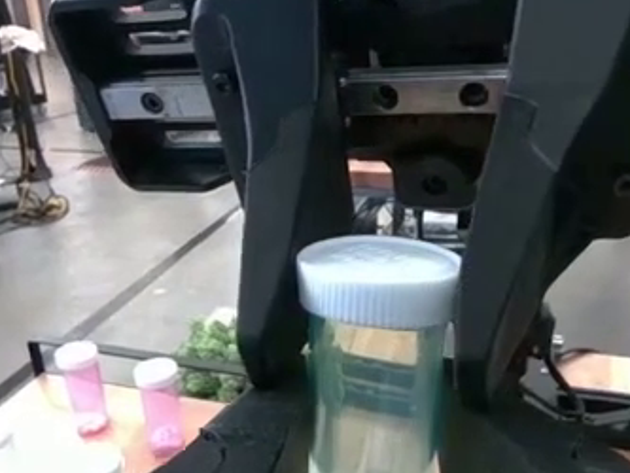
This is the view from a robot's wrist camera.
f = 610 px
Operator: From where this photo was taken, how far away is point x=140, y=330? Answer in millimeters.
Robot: 2533 millimeters
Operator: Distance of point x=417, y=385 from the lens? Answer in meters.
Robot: 0.097 meters
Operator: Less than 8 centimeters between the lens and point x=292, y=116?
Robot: no
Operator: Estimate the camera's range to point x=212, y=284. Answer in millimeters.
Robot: 2922 millimeters
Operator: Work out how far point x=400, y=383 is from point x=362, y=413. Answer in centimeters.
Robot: 0.8 centimeters
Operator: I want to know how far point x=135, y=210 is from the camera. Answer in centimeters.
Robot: 393.4 centimeters
